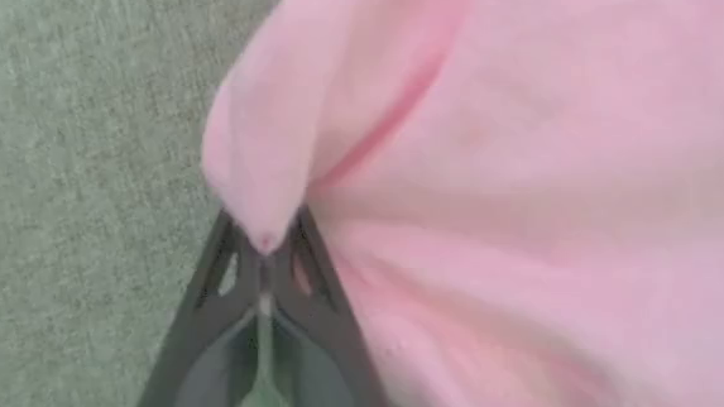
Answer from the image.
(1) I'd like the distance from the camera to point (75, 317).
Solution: 4 inches.
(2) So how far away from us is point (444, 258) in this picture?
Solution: 4 inches.
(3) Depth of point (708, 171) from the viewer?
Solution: 4 inches.
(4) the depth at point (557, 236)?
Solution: 4 inches.
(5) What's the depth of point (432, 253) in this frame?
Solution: 4 inches.
